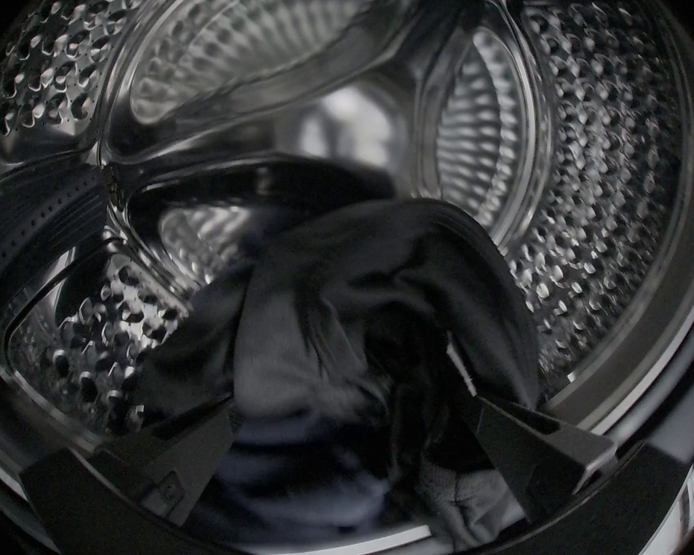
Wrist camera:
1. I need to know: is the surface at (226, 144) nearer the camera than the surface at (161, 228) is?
yes
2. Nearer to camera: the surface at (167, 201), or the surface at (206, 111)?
the surface at (206, 111)
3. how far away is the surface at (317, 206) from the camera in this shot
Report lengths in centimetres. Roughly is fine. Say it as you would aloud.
seventeen centimetres
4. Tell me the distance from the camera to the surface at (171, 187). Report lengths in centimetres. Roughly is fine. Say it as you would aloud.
fifteen centimetres
